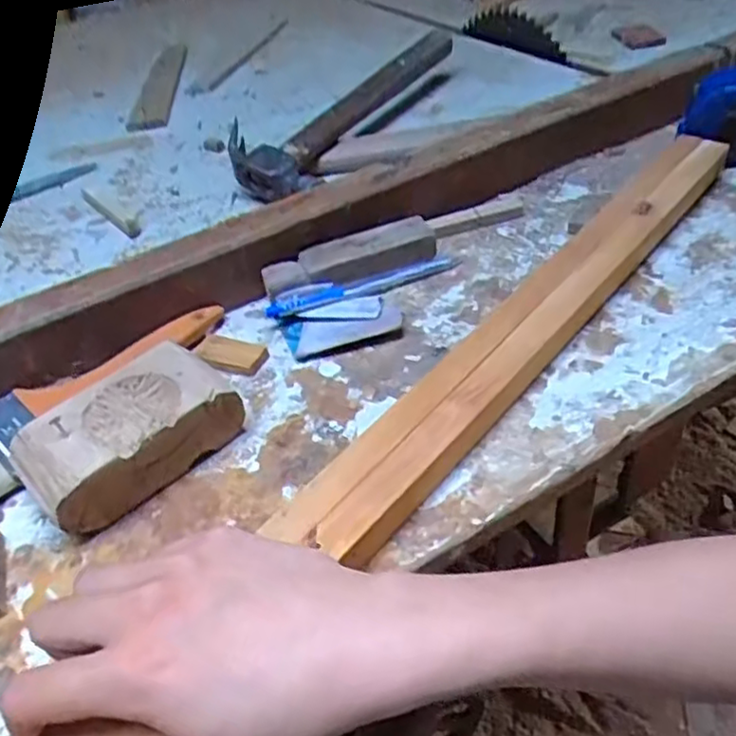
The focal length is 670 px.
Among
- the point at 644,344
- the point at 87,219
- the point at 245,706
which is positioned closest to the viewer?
the point at 245,706

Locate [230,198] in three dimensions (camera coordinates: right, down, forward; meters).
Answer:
(-0.118, -0.146, 0.580)

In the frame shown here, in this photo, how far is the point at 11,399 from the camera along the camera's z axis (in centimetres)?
39.1

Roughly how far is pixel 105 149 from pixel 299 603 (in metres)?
0.611

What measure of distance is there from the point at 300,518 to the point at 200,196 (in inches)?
15.24

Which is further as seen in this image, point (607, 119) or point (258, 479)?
point (607, 119)

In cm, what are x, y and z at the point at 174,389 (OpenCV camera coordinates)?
(-9.8, 1.1, 34.1)

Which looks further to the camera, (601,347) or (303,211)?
(303,211)

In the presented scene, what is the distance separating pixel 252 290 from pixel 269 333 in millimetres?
39

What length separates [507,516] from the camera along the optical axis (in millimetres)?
307

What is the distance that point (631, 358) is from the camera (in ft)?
1.214

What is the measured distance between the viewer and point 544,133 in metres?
0.529

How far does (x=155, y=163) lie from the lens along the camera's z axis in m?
0.660

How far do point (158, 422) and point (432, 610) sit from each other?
16.6 cm

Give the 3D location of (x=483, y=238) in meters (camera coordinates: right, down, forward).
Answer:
(0.082, -0.092, 0.479)

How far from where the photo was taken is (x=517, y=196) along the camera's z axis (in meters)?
0.510

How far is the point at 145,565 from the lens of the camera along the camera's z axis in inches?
9.57

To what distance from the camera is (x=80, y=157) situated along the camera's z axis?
68.9 cm

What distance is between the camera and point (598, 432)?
0.334 meters

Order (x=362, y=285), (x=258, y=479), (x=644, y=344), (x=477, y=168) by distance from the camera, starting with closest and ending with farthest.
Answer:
(x=258, y=479) → (x=644, y=344) → (x=362, y=285) → (x=477, y=168)

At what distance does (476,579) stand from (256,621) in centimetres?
8.8

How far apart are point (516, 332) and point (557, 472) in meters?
0.082
